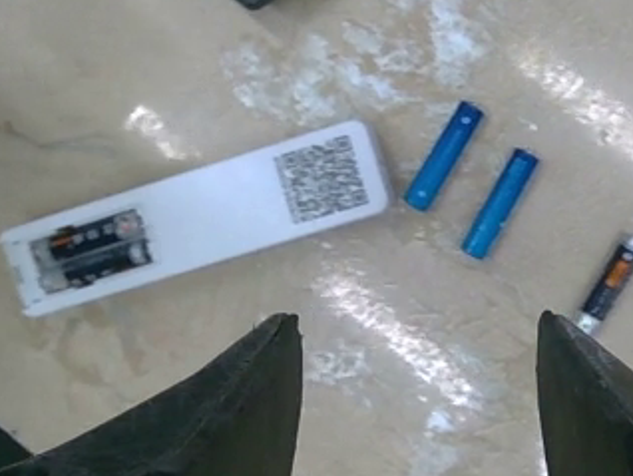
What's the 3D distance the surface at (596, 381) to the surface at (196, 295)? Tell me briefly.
Roughly 23.4 cm.
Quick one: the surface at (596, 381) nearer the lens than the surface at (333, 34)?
yes
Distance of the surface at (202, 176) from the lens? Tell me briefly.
I'd say 29.2 cm.
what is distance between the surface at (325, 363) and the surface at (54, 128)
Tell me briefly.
Straight line: 14.2 cm.
